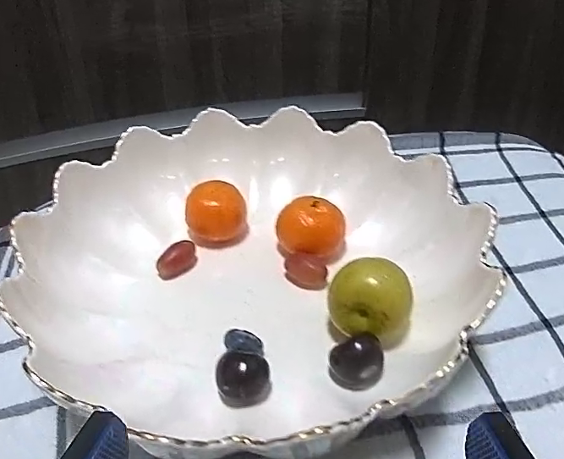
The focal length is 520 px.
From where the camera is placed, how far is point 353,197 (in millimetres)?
379

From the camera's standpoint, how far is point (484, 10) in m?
0.663

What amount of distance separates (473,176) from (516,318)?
0.171 meters

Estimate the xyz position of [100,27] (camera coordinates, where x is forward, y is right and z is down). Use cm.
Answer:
(59.1, -22.7, -25.7)

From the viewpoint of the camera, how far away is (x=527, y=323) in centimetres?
30.8

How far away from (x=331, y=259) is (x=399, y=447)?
0.143 metres

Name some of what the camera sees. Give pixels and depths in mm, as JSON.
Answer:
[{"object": "blueberry", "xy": [241, 340], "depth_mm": 274}, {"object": "green fruit", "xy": [369, 295], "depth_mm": 270}, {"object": "white scalloped bowl", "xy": [100, 298], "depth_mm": 313}]

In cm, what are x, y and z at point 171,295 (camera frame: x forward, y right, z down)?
(32.7, -7.1, 4.2)

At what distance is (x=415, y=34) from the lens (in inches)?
26.55

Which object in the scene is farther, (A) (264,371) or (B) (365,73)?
(B) (365,73)

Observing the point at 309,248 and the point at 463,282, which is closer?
the point at 463,282

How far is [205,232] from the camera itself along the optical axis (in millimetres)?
353

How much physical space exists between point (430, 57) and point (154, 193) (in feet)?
1.625

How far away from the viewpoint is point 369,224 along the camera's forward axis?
1.208ft

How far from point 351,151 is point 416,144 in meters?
0.126

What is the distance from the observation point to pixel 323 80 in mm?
698

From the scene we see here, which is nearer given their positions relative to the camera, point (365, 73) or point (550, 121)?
point (365, 73)

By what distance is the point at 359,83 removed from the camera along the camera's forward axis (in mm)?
709
